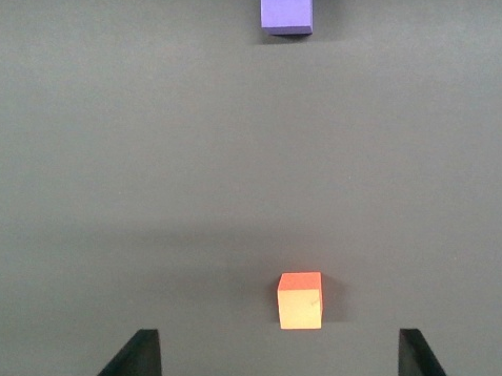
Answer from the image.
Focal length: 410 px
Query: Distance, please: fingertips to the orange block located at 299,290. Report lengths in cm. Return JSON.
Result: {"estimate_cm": 42.9}
